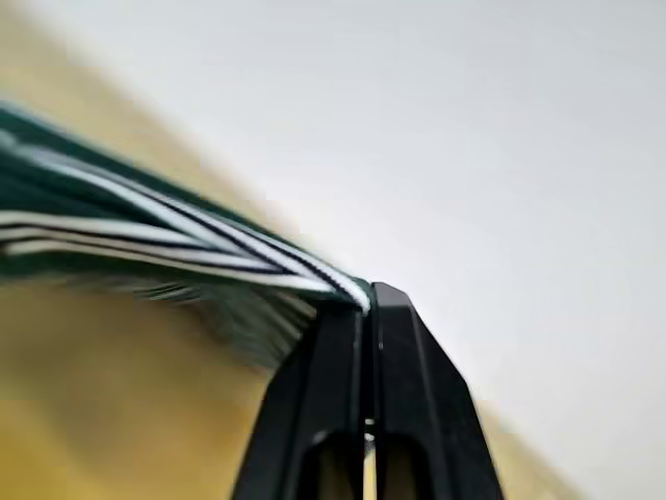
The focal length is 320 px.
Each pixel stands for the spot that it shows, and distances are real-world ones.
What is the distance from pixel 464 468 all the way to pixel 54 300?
17.4 centimetres

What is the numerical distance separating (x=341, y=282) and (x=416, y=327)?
0.020 metres

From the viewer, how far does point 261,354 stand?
13.7cm

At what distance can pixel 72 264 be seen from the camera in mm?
93

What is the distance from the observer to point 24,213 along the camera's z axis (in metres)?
0.073

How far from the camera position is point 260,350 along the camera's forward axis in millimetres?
132

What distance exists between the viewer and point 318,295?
0.072m

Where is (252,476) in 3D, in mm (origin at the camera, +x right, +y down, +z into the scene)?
(-13, 32, 48)

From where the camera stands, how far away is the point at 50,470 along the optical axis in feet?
0.440

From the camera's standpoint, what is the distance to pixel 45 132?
0.078m

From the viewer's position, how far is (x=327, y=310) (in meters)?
0.073

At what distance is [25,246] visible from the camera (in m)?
0.085

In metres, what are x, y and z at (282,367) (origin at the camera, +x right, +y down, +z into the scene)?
(-0.012, 0.020, 0.064)

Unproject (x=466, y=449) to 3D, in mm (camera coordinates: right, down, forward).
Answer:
(21, 30, 53)
